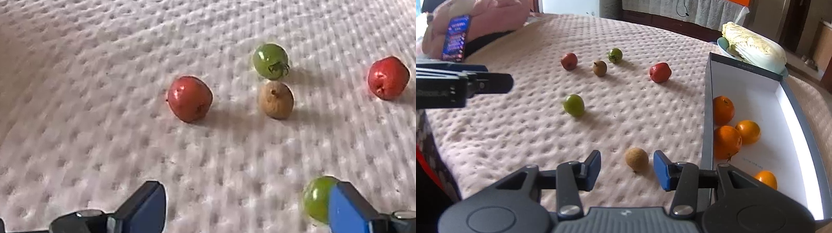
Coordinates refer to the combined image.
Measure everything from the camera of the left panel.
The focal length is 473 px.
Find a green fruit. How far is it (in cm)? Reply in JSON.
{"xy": [316, 196], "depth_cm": 25.6}
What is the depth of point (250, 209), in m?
0.270
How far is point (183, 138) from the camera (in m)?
0.320
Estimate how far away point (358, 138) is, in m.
0.334
